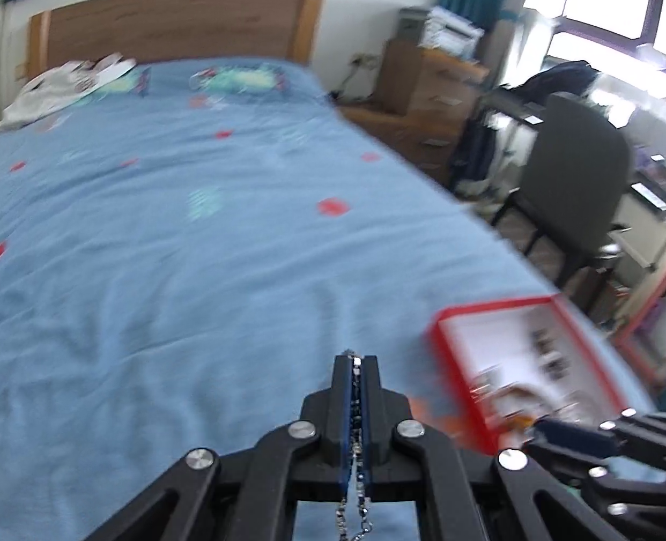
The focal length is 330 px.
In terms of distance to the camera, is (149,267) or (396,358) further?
(149,267)

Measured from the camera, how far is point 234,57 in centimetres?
120.7

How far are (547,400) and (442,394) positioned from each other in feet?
0.454

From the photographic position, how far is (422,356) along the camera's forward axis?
0.313 metres

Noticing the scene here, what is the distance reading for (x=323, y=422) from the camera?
0.284 ft

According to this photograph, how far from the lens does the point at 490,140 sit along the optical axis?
4.993ft

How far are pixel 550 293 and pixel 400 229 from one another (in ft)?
0.902

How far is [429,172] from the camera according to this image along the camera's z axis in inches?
73.42

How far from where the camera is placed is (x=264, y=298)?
33.4 centimetres

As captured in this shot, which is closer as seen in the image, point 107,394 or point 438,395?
point 107,394

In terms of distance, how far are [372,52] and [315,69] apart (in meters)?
0.370

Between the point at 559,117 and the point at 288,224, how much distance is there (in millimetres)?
959

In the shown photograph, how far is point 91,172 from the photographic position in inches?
18.39

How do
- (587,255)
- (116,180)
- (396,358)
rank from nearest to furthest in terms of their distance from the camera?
(396,358) → (116,180) → (587,255)

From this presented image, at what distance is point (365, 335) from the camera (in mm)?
322

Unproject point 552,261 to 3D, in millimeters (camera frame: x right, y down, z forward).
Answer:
(1223, -55, 1555)

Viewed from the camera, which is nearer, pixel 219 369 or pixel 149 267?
pixel 219 369

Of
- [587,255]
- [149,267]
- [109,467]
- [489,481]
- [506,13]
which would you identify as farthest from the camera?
[506,13]

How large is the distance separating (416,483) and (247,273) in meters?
0.317

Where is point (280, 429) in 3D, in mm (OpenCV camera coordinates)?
(-15, 42, 80)

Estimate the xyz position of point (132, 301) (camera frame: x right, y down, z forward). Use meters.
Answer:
(-0.205, 0.030, 0.291)

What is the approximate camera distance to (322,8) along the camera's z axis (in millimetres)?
1341

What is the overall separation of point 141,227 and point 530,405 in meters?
0.515
